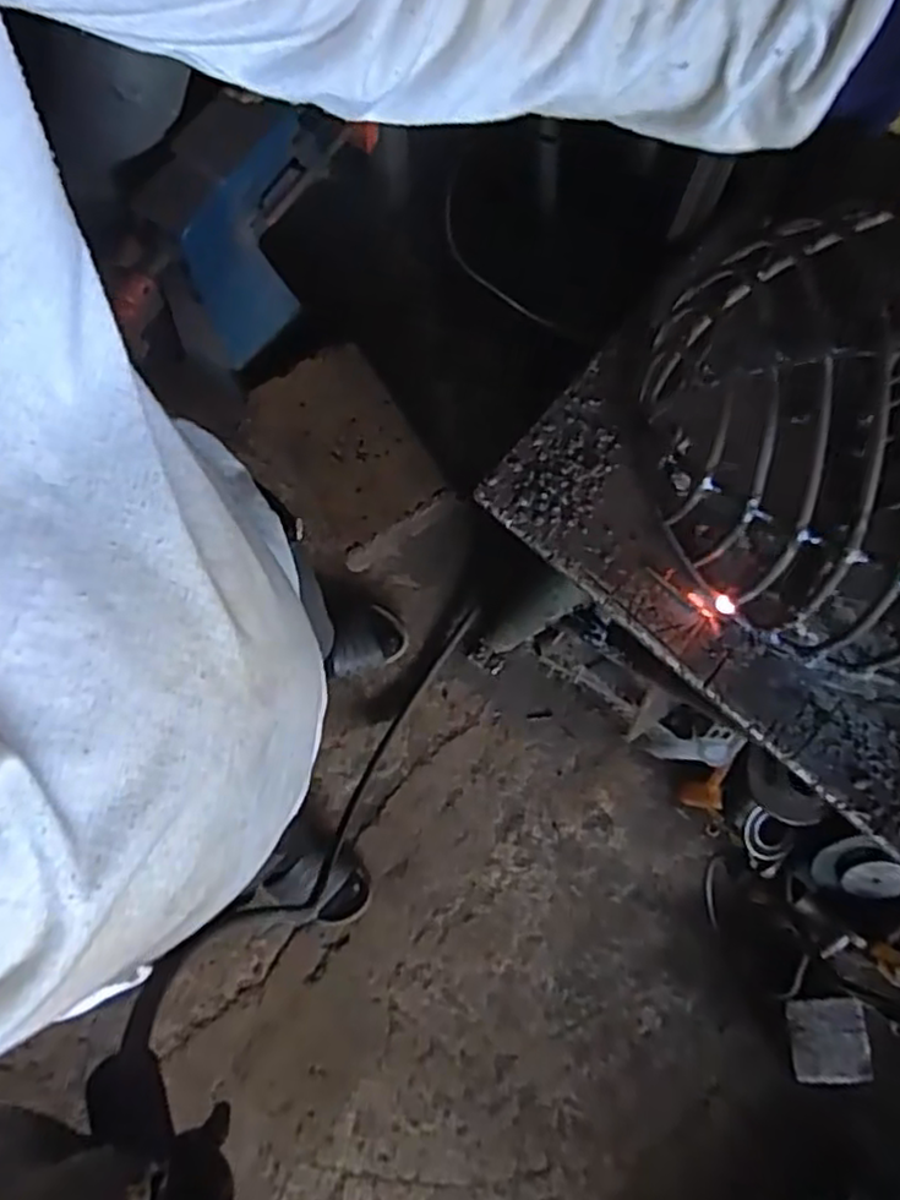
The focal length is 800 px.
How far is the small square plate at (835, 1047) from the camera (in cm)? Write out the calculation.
Edges: (830, 996), (830, 1087)
Physical size ≈ 12.0 cm
Size in the image = 1087 - 996 = 91 px
Depth = focal length × physical size / size in the image = 800 × 12.0 / 91 = 105.5 cm
